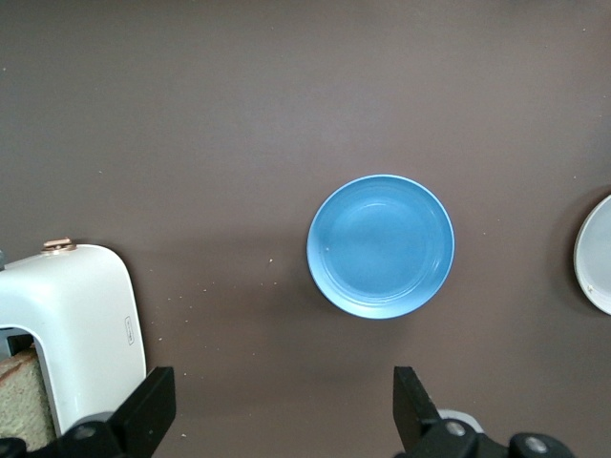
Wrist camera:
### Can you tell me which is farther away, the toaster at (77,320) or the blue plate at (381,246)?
blue plate

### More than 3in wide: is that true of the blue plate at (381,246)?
yes

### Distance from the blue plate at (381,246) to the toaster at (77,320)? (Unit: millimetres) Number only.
374

